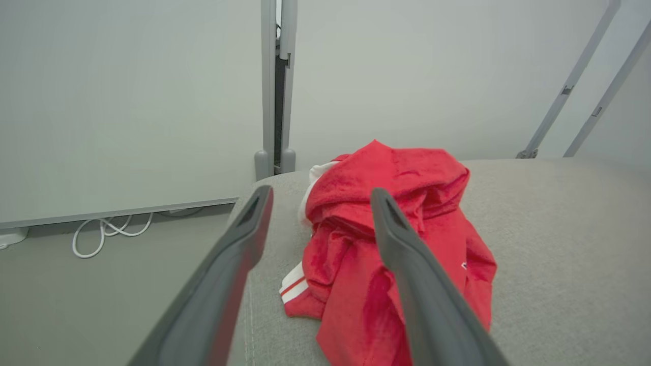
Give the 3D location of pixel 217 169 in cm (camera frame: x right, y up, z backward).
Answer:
(-29.9, 3.4, -70.7)

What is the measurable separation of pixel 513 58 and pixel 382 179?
0.892 meters

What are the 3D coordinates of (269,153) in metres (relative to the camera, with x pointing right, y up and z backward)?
(-0.156, 0.083, -0.732)

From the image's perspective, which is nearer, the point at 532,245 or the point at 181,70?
the point at 532,245

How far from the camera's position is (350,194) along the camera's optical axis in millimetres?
206

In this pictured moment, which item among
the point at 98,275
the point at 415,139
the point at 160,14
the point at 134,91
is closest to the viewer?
the point at 160,14

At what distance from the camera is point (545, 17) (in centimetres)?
71.2

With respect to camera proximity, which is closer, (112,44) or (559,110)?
(112,44)

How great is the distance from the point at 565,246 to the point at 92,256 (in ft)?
3.325

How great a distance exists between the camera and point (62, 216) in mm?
640

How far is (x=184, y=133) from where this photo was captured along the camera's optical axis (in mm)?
621

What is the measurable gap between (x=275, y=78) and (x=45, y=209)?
0.693 metres

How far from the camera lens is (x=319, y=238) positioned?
0.234m

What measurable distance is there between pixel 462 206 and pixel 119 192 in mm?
811

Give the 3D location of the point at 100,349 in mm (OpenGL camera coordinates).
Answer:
(-452, -343, -477)

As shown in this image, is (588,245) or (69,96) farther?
(69,96)

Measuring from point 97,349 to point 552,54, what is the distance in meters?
1.510

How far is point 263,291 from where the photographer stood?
0.262 meters

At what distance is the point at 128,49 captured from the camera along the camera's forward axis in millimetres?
487

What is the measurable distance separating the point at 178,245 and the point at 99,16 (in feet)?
1.849

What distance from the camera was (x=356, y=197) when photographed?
0.675 ft

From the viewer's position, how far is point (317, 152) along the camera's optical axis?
78.1cm

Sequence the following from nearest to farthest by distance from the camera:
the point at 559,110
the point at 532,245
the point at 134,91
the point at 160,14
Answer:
1. the point at 532,245
2. the point at 160,14
3. the point at 134,91
4. the point at 559,110
